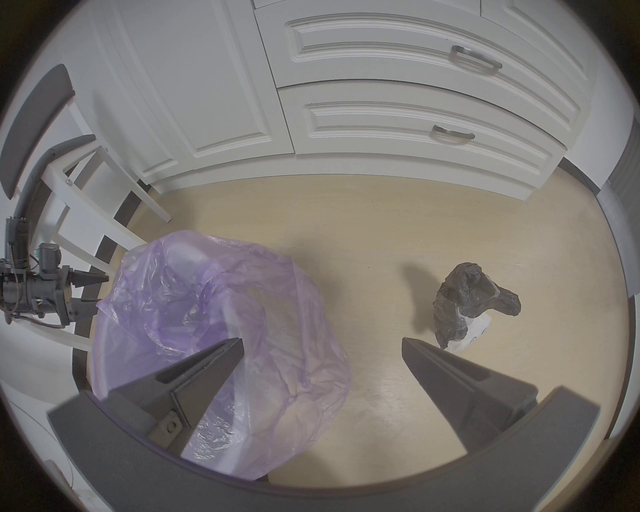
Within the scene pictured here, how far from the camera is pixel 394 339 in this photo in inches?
11.16

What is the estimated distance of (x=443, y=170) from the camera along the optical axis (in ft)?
1.277

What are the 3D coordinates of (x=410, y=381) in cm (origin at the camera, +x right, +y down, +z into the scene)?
(16.1, 22.1, 24.4)

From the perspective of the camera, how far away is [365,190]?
448 mm

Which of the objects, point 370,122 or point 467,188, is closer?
point 370,122

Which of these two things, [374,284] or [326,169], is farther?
[326,169]

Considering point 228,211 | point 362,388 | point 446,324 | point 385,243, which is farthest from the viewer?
point 228,211

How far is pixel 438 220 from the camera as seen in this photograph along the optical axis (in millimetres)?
377

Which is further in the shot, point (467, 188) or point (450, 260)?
point (467, 188)

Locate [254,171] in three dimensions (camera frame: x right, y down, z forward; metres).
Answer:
(-0.216, -0.281, 0.518)

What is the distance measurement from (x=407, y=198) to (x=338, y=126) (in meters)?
0.255

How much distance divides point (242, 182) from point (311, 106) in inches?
13.99

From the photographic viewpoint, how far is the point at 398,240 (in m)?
0.370

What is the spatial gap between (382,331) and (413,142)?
0.432 m

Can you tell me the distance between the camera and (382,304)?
31.6cm

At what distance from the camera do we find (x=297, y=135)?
0.381m

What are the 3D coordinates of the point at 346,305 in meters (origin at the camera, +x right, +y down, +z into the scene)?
(0.053, 0.095, 0.326)

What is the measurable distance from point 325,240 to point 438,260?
0.849 ft

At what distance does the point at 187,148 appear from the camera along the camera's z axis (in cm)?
42.2

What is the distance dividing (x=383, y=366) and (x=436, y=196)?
0.442m

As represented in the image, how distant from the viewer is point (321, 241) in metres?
0.398

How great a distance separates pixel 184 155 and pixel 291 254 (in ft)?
1.746

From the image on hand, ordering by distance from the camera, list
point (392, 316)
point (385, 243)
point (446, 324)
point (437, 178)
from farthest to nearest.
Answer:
point (437, 178) > point (385, 243) > point (392, 316) > point (446, 324)
